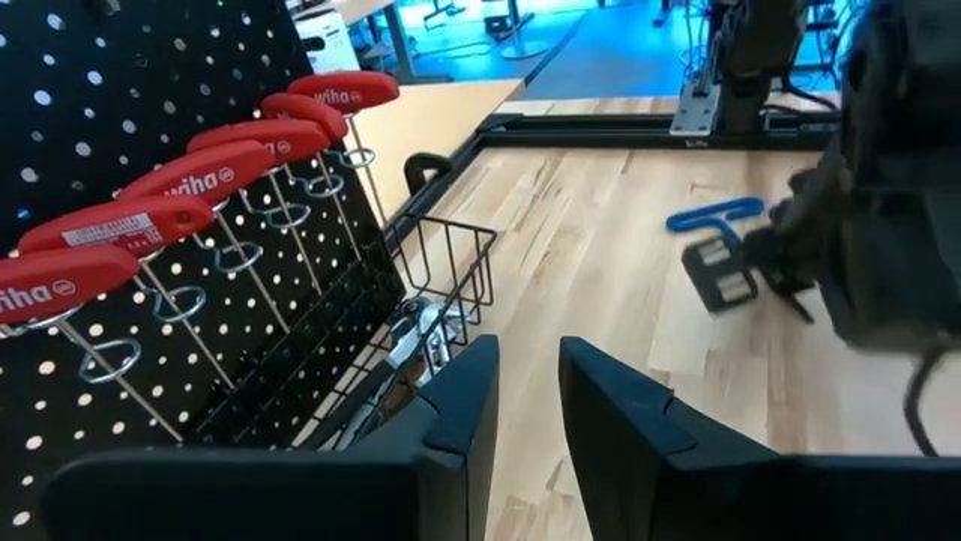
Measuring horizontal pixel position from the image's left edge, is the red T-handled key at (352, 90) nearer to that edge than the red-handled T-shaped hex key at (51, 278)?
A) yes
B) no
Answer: B)
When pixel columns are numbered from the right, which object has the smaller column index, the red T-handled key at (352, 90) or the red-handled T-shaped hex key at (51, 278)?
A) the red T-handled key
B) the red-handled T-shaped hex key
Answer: A)
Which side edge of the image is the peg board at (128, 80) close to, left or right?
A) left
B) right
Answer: A)
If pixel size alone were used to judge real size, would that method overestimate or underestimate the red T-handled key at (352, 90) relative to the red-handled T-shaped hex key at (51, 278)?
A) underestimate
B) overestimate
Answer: A)
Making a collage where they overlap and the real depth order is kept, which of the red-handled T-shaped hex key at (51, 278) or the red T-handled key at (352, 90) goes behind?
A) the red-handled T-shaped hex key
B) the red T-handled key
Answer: B)
